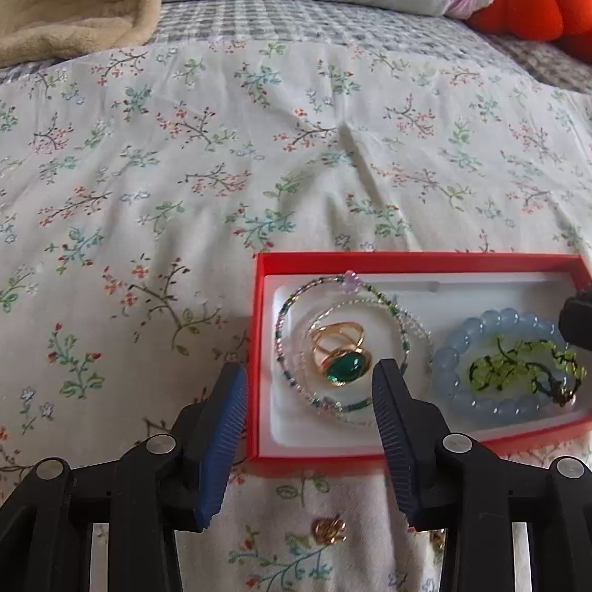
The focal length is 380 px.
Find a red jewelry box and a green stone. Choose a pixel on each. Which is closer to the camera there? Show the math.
Red jewelry box: pixel (267, 457), depth ~ 12.0 cm
Green stone: pixel (351, 365), depth ~ 15.3 cm
Depths: 12.0 < 15.3
Closer to the camera: red jewelry box
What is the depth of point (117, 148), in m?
0.319
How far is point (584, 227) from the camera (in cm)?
27.9
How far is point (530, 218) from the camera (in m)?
0.278
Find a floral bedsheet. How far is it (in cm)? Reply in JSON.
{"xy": [85, 215], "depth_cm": 24.5}
